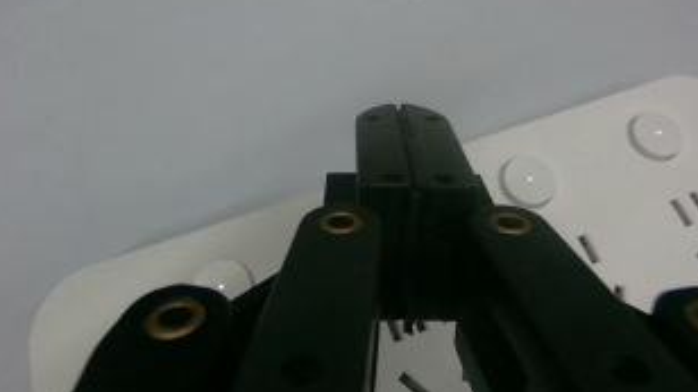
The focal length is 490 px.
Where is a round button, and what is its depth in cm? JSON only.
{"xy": [526, 175], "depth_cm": 13.3}
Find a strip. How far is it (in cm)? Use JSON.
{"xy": [563, 205], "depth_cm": 13.2}
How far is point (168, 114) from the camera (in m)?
0.18
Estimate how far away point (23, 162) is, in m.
0.17
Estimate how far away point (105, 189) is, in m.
0.16
